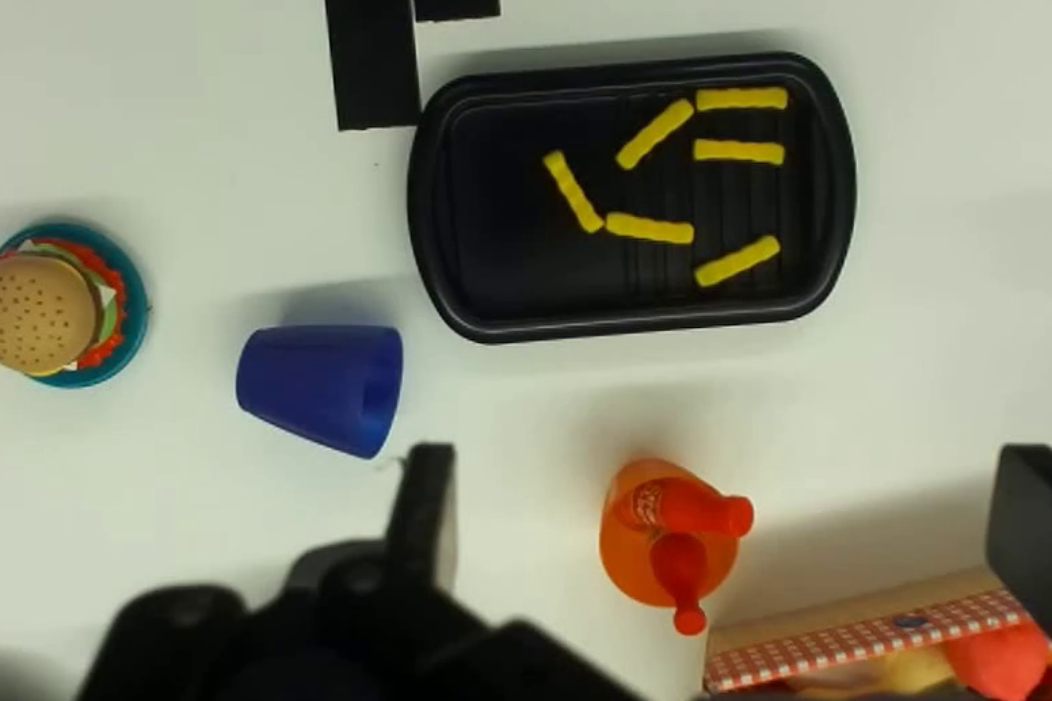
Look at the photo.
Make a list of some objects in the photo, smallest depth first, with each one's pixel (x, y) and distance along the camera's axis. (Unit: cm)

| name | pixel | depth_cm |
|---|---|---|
| blue cup | [335, 387] | 54.7 |
| yellow toy french fry | [763, 98] | 57.8 |
| yellow toy french fry | [705, 149] | 58.4 |
| yellow toy french fry | [620, 224] | 59.1 |
| yellow toy french fry | [725, 267] | 59.3 |
| black tray | [499, 252] | 59.5 |

